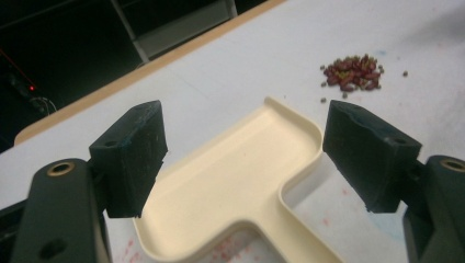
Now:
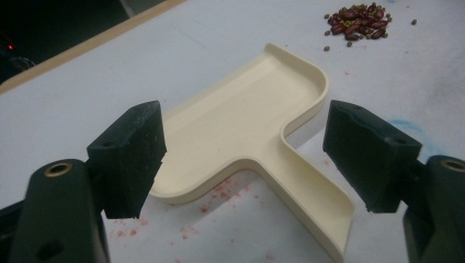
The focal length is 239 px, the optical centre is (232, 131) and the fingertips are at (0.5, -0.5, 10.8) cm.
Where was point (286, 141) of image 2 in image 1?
[284, 202]
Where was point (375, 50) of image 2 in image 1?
[370, 102]
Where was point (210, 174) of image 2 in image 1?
[210, 235]
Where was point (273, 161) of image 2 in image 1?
[271, 222]
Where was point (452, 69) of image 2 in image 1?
[445, 122]
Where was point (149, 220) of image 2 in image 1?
out of view
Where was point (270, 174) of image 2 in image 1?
[268, 237]
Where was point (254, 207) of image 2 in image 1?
out of view
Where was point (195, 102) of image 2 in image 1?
[198, 155]
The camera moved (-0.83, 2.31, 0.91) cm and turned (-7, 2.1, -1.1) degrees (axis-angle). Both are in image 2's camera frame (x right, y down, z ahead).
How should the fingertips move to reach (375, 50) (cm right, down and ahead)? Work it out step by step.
In image 1: (370, 102)
Lens distortion: small
With the camera's turn undone = (370, 102) rotated by (7, -2.1, 1.1) degrees = (362, 75)
Parallax in y = 75 − 50 = 25 px
Pixels from centre = 75 − 131 = -56 px
Depth = (focal length × move down − pixels from centre × move ahead) / parallax = (239 × 2.31 − (-56) × 0.91) / 25 = (552.09 − (-50.96)) / 25 = 603.05 / 25 = 24.1 cm
Right of the camera ≈ 14.6 cm
Down from the camera ≈ -8.3 cm
From the fingertips = (right, down, depth) − fingertips = (14.6, -8.3, 24.1) − (0.5, -0.5, 10.8) = (14.1, -7.8, 13.3) cm
Would the fingertips close on that exact spot? no
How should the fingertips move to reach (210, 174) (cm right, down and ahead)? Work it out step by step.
In image 1: (210, 235)
Lens distortion: small
With the camera's turn undone = (210, 235) rotated by (7, -2.1, 1.1) degrees = (201, 202)
Parallax in y = 202 − 174 = 28 px
Pixels from centre = 202 − 131 = 71 px
Depth = (focal length × move down − pixels from centre × move ahead) / parallax = (239 × 2.31 − 71 × 0.91) / 28 = (552.09 − 64.61) / 28 = 487.48 / 28 = 17.4 cm
Right of the camera = (x − centre x) × depth / focal length = (210 − 232) × 17.4 / 239 = -1.6 cm
Down from the camera = (y − centre y) × depth / focal length = (174 − 131) × 17.4 / 239 = 3.1 cm
From the fingertips = (right, down, depth) − fingertips = (-1.6, 3.1, 17.4) − (0.5, -0.5, 10.8) = (-2.1, 3.6, 6.6) cm
Would the fingertips close on that exact spot? no
